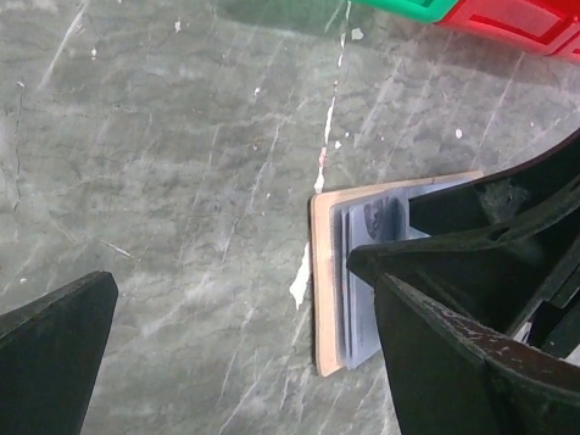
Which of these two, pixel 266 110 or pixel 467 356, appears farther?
pixel 266 110

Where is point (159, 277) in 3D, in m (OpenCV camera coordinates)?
(-0.059, 0.027, 0.210)

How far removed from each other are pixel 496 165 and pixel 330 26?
0.608 feet

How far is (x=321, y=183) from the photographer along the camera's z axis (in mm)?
261

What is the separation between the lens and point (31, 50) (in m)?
0.17

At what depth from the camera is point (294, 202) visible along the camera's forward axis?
251mm

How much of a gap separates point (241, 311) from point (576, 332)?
0.481 feet

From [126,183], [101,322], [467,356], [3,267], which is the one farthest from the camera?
[126,183]

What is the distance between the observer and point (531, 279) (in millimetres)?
189

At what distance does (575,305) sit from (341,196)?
0.401 feet

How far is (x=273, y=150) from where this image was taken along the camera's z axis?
0.783ft

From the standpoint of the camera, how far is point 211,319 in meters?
0.23

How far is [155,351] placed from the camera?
0.21 meters

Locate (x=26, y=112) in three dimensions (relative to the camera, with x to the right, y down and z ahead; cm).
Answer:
(-9.6, -3.8, 16.8)

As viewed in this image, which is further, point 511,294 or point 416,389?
point 511,294

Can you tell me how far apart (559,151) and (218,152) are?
0.17m

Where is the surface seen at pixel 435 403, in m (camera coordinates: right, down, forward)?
(0.031, 0.040, 0.103)

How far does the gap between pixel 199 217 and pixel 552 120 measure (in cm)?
33.2

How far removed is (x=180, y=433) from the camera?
0.23m

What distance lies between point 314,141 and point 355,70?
0.157 ft

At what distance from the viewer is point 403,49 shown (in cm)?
28.6

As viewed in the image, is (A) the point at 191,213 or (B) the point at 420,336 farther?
(A) the point at 191,213

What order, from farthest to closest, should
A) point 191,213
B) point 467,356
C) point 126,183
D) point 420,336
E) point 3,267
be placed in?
point 191,213, point 126,183, point 3,267, point 420,336, point 467,356
